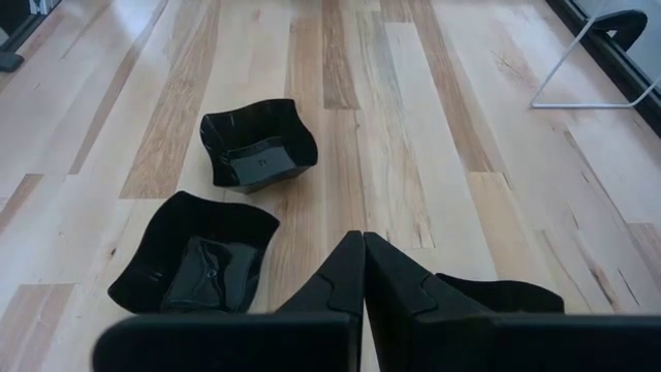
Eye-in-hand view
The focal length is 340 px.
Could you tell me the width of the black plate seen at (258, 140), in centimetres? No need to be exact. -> About 9 centimetres.
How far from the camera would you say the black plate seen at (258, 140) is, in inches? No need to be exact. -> About 13 inches.
